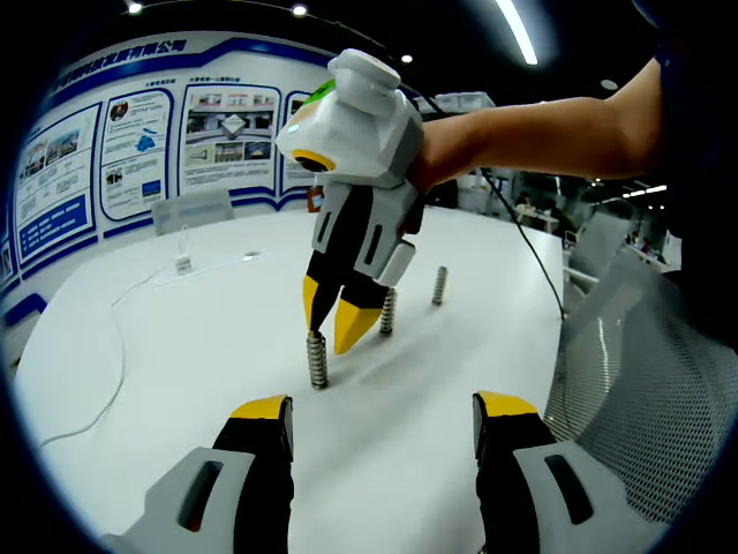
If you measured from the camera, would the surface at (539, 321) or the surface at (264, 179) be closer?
The surface at (539, 321).
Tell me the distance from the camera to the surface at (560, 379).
9.5in.
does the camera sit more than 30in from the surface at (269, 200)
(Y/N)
Y.
